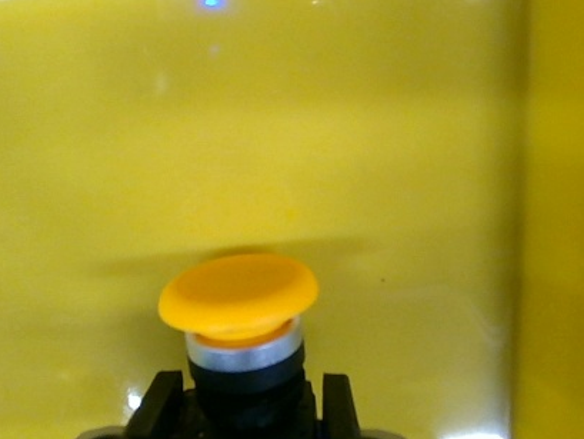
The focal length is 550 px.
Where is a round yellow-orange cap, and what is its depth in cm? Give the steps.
Pixel: (233, 299)
Opposite edges: (160, 311), (317, 288)
Span in the image = √((317 - 160)² + (311 - 288)²) = 159 px
Physical span ≈ 3.8 cm
Distance from the camera = focal length × physical span / span in the image = 550 × 3.8 / 159 = 13.1 cm
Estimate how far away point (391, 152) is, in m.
0.15
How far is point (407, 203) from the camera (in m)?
0.16
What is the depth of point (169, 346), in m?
0.17
